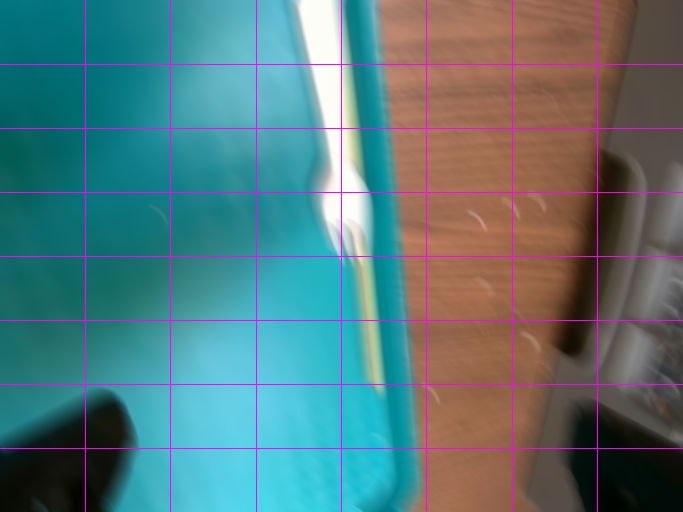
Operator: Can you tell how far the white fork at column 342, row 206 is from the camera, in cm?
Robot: It's roughly 24.3 cm from the lens.
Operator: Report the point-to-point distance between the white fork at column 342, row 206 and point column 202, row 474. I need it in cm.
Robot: Straight line: 19.1 cm.
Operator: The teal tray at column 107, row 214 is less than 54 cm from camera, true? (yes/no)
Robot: yes
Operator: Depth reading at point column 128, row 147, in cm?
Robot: I'd say 21.4 cm.
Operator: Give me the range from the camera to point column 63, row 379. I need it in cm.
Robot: It's 24.1 cm away.
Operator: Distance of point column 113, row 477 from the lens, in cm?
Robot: Maybe 9.1 cm.
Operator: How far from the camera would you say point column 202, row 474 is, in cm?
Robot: Around 29.0 cm.
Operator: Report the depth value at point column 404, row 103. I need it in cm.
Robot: That's 24.9 cm.
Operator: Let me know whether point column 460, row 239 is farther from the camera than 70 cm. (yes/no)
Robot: no
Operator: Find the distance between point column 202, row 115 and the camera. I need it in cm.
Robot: About 21.8 cm from the camera.
